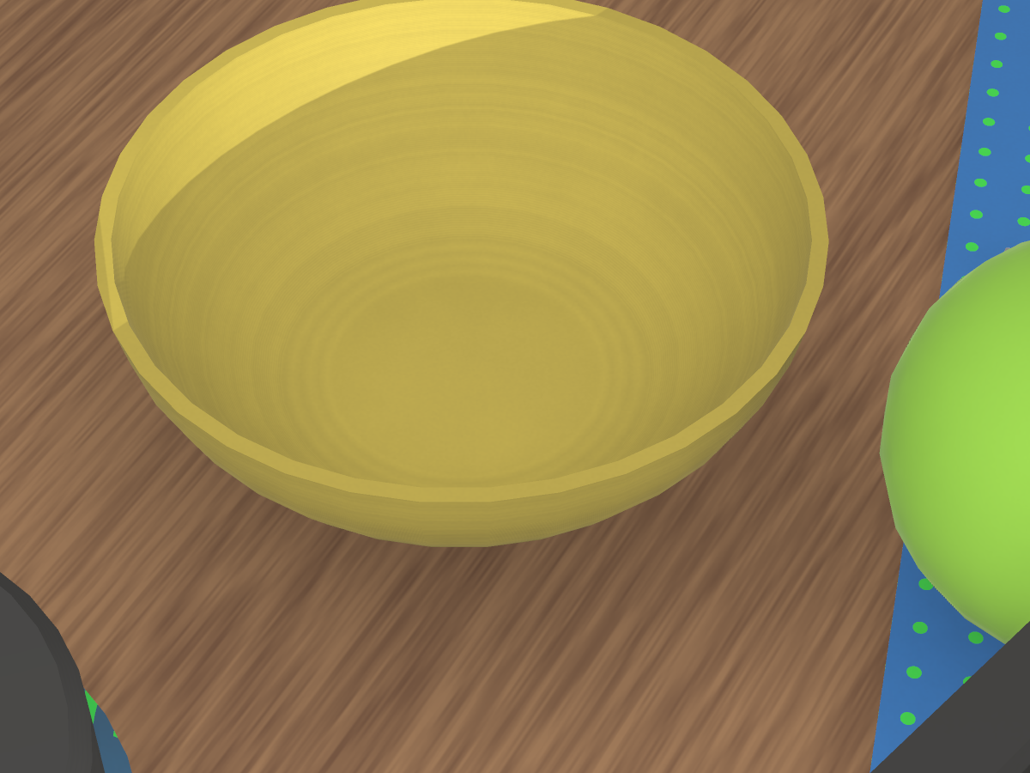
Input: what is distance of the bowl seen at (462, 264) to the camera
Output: ~464 millimetres
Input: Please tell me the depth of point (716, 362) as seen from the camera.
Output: ~432 millimetres
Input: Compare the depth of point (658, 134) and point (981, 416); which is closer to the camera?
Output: point (981, 416)
